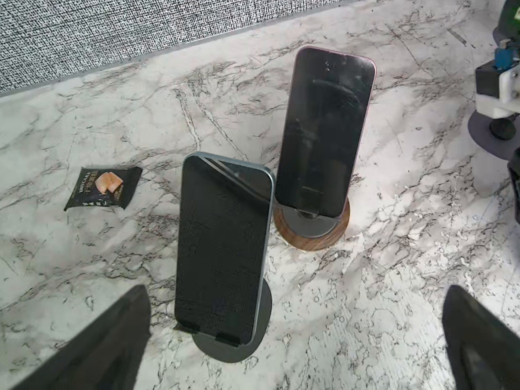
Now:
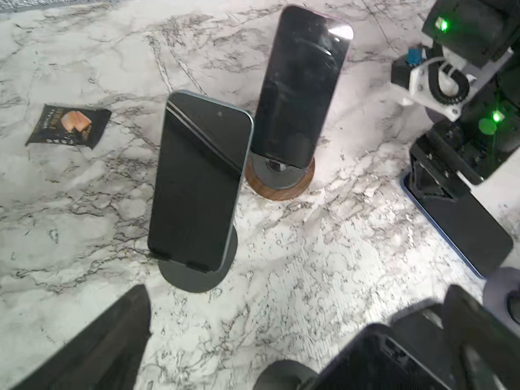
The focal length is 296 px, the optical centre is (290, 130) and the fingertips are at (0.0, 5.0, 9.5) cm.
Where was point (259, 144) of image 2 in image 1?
[284, 193]
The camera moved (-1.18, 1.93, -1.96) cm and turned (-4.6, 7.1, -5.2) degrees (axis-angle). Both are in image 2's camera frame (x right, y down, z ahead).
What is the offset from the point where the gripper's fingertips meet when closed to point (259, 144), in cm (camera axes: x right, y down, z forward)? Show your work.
Match in image 1: (284, 193)
Lens distortion: small, but non-square pixels can throw off triangulation
Depth ~ 30.9 cm
Right of the camera = (x - centre x) * depth / focal length = (259 - 290) * 30.9 / 296 = -3.2 cm
Down from the camera = (y - centre y) * depth / focal length = (144 - 130) * 30.9 / 296 = 1.5 cm
From the fingertips = (right, down, depth) - fingertips = (-3.2, 1.5, 30.9) - (0.0, 5.0, 9.5) = (-3.2, -3.5, 21.4) cm
Between the fingers? no
